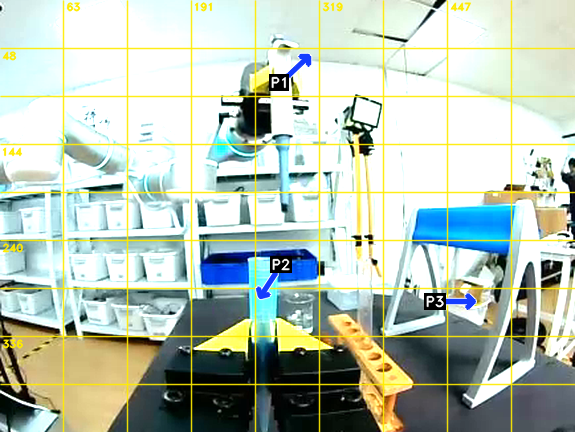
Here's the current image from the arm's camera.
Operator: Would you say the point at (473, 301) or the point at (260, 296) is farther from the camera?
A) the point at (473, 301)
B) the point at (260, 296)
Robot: A
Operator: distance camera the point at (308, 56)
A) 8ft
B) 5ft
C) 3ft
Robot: A
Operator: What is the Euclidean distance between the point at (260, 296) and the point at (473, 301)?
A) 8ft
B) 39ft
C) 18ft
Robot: A
